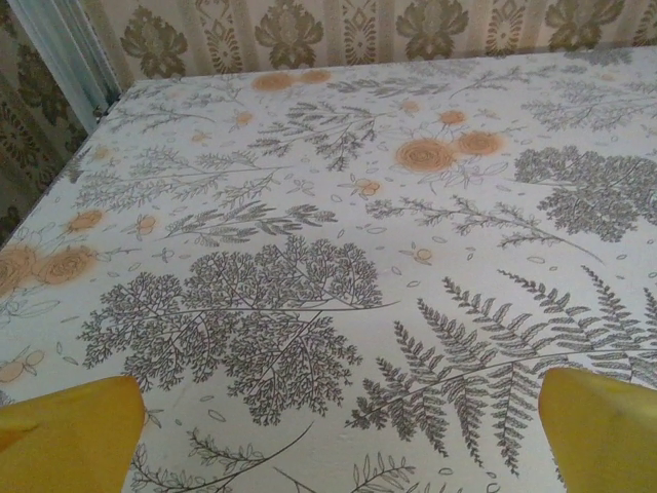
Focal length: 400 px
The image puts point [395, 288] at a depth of 208 mm.
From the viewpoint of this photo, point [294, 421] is 167 mm away.
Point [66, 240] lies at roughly 255 mm from the camera.
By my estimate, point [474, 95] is 334 mm from the camera.
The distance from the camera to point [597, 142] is 277 mm.
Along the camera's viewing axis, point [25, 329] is 211 mm out.
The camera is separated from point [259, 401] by 174 mm.
